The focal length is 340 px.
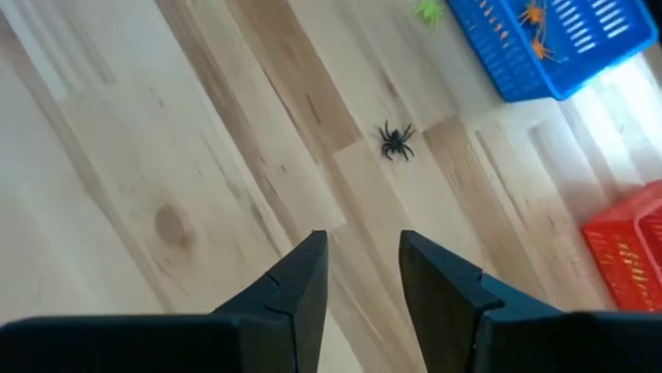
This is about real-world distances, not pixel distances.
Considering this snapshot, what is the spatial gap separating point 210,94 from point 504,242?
0.260m

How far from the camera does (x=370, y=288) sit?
25.4 cm

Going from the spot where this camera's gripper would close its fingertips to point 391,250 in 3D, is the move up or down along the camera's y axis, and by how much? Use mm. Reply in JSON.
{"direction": "down", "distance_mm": 30}

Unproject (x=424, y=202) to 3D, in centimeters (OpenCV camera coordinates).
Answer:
(7.0, 1.2, 26.9)

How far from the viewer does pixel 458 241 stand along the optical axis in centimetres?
27.2

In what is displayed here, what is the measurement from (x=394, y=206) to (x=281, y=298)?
0.682ft

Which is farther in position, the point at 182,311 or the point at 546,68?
the point at 546,68

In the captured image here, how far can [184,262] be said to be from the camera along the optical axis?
9.02 inches

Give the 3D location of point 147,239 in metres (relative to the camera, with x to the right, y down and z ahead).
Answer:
(-0.128, 0.035, 0.225)

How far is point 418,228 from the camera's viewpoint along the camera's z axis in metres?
0.266

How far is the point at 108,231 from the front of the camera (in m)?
0.221

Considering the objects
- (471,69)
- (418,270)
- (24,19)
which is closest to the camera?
(418,270)

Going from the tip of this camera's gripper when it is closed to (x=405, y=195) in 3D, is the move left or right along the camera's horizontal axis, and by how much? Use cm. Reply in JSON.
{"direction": "right", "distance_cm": 4.4}

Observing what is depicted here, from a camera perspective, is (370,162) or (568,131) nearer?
(370,162)

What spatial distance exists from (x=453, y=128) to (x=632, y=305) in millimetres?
212

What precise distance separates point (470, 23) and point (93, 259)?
329mm

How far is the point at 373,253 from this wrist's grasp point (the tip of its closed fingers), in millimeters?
152

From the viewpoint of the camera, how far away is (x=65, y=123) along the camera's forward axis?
0.221 m

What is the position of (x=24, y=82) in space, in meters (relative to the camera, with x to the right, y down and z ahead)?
(-0.204, -0.068, 0.218)

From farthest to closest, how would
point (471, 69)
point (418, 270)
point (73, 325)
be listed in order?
point (471, 69) > point (418, 270) > point (73, 325)

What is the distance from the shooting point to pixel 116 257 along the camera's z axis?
0.221 metres

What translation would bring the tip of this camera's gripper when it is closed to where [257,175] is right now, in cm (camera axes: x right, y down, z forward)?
(-6.8, -2.7, 13.5)

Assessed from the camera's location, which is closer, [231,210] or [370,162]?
[231,210]

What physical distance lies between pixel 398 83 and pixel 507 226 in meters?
0.150

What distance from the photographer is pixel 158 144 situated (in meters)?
0.232

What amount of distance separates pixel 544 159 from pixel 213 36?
0.291 m

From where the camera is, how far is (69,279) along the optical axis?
214mm
